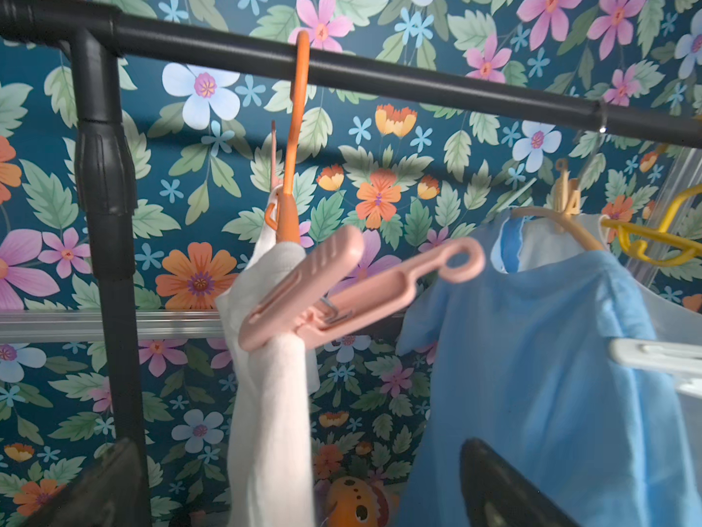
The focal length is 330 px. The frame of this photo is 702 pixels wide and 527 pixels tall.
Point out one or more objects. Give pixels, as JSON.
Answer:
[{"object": "pink peg", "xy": [309, 280]}]

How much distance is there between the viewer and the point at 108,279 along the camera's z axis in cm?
19.4

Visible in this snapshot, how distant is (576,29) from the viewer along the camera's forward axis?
19.92 inches

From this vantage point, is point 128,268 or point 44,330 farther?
point 44,330

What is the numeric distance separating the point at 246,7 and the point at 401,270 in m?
0.38

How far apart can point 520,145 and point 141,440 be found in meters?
0.60

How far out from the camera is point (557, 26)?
0.49m

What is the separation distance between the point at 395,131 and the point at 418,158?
5.1 centimetres

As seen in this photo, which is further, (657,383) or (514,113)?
(514,113)

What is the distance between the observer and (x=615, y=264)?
0.22 meters

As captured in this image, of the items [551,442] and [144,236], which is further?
[144,236]

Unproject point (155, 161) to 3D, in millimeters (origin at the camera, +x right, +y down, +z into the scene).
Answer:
(-234, -114, 366)

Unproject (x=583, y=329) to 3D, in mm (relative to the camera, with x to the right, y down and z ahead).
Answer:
(129, 35, 207)

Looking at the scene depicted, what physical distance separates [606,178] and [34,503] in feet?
3.59

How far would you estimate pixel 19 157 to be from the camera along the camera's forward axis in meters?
0.32

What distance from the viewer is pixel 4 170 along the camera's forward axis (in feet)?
1.03

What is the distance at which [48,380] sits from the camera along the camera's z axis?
407 mm

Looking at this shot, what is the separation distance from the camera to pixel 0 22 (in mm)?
144
